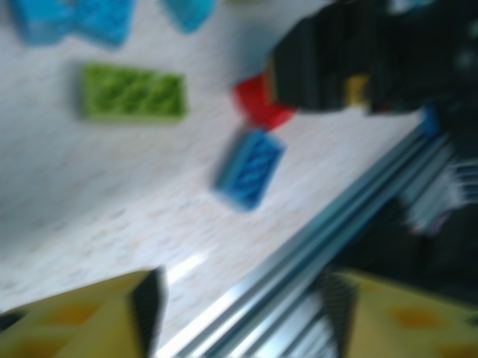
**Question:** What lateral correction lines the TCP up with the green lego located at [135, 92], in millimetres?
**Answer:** Left: 71 mm.

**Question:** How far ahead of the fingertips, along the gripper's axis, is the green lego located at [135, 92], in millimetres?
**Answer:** 126 mm.

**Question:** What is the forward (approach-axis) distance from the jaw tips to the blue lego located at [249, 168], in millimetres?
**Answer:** 143 mm.

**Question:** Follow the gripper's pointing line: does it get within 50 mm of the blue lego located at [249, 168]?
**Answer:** Yes.

